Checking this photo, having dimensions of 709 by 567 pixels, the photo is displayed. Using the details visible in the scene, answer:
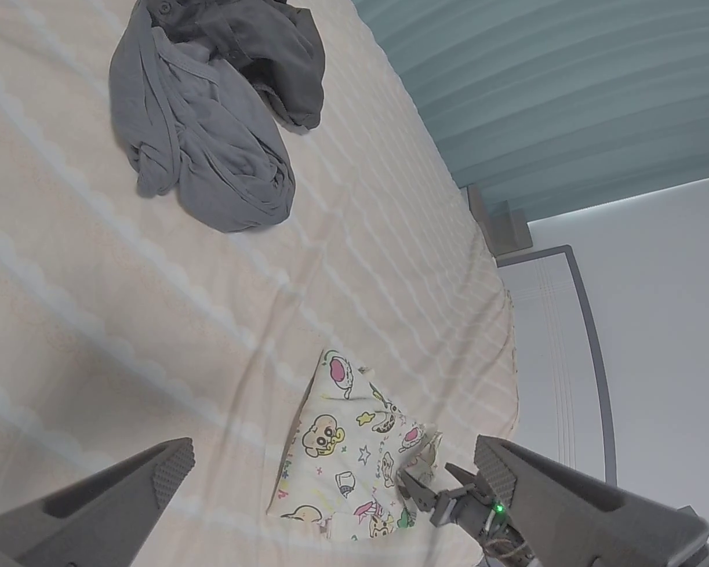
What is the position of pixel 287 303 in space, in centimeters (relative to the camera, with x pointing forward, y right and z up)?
(32.8, -7.4, -2.2)

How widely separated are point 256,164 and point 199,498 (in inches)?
11.71

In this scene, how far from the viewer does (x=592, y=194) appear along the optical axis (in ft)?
4.895

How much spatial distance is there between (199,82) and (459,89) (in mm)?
1445

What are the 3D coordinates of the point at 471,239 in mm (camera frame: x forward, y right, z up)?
(1230, 493, 186)

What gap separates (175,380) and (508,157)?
5.887ft

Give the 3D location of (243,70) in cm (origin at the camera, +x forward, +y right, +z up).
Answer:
(30.2, -12.9, 25.8)

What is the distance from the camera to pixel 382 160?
0.667m

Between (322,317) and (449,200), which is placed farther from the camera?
(449,200)

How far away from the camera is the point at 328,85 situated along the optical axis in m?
0.542

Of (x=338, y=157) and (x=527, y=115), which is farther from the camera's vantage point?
(x=527, y=115)

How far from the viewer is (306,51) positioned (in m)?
0.363

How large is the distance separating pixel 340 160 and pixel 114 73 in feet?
1.206

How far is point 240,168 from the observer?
0.842 feet

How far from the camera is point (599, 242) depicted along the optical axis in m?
1.371

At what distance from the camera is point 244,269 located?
29.2 cm

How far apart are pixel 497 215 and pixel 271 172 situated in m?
1.859

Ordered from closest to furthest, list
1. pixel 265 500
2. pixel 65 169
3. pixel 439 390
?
pixel 65 169 → pixel 265 500 → pixel 439 390

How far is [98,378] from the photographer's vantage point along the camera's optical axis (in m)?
0.160

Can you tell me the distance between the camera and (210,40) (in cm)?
24.6

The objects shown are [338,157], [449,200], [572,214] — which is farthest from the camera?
[572,214]

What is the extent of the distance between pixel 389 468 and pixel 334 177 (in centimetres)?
44.9

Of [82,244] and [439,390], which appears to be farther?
[439,390]
